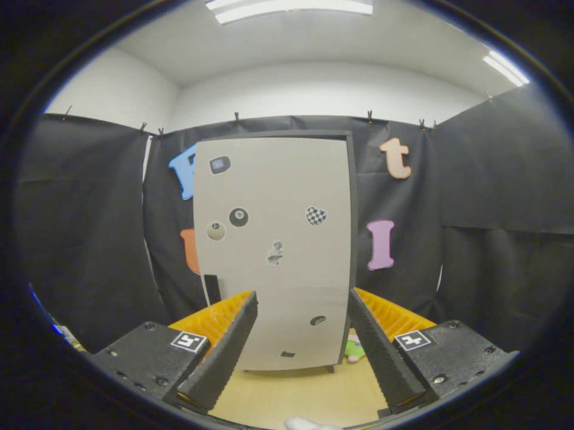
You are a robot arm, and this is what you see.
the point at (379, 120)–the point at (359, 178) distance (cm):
48.8
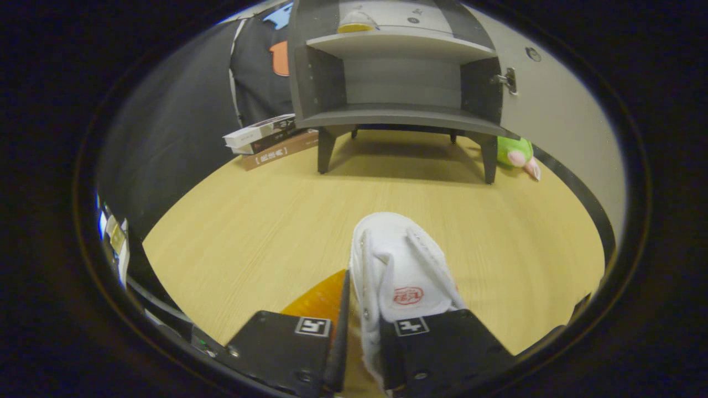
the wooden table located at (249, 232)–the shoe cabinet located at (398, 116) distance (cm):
18.1
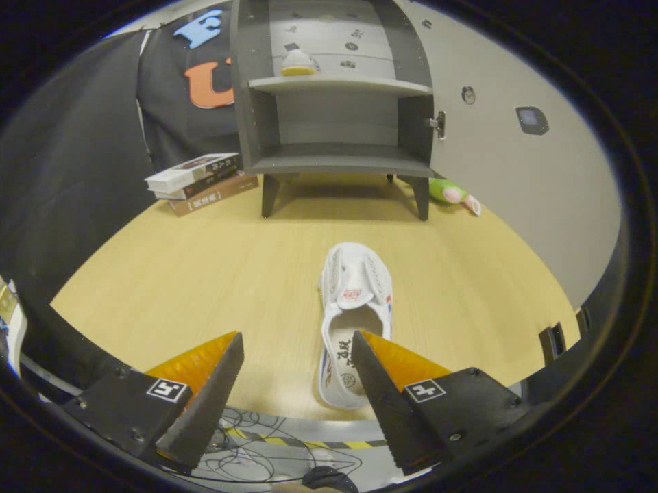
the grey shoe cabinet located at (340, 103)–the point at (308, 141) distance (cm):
9.8
